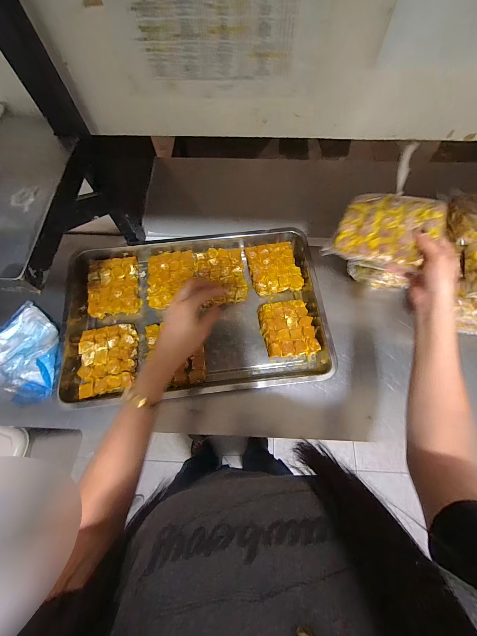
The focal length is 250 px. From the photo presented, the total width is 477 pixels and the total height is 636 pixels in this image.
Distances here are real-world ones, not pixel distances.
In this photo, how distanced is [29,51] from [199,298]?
37.1 centimetres

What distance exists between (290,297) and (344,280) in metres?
0.147

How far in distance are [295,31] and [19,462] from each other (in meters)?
1.306

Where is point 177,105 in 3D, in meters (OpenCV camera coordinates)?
(-0.100, -0.349, 0.413)

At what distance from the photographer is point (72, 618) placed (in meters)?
0.202

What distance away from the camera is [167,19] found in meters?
0.330

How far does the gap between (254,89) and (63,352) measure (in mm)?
606

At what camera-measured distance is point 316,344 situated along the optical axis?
0.554m

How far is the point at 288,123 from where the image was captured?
0.440 metres

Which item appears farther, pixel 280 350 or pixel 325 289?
pixel 325 289

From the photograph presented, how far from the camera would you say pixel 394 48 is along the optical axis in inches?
13.59

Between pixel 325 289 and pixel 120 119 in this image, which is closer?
pixel 120 119

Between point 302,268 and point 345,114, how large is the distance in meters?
0.299

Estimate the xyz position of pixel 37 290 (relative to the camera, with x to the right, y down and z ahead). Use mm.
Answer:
(-273, -38, 342)

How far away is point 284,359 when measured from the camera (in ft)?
1.905

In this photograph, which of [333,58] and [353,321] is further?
[353,321]

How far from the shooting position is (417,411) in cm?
35.4

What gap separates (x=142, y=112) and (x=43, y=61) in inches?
5.27

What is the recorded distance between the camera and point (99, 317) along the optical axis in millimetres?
587

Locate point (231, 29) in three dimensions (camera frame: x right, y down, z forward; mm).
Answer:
(-9, -383, 335)

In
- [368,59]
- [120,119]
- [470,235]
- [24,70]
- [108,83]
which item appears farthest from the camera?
[470,235]

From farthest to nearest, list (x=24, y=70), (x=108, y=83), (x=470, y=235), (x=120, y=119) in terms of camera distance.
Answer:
(x=470, y=235)
(x=120, y=119)
(x=108, y=83)
(x=24, y=70)

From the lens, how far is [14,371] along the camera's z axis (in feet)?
1.653
